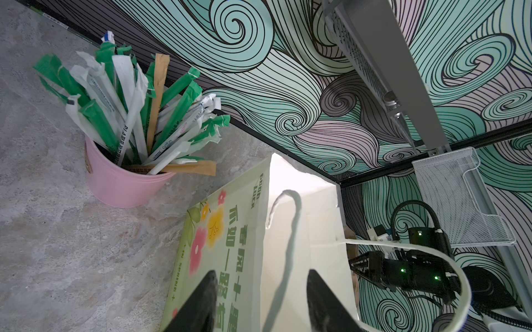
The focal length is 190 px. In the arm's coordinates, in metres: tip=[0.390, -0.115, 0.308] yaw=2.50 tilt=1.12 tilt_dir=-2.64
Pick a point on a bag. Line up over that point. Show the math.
Bag: at (228, 243)
Going straight down, the gripper lands at: (140, 275)
Gap right in the picture: about 0.039 m
Gap up in the picture: about 0.029 m
Picture right, in the arm's axes = (cos(yaw), sin(yaw)) = (cos(2.50), sin(2.50)) = (-0.801, 0.598)
Picture up, in the arm's axes = (-sin(yaw), cos(yaw)) = (-0.598, -0.801)
Move = gap right * picture right + gap up * picture up = 0.039 * (-0.801, 0.598) + 0.029 * (-0.598, -0.801) = (-0.049, 0.000) m
New position = tip + move = (0.390, -0.115) + (-0.049, 0.000) = (0.341, -0.115) m
Distance to move = sqrt((-0.049)^2 + 0.000^2) = 0.049 m
Already lined up (within 0.02 m)? 0.049 >= 0.02, so no
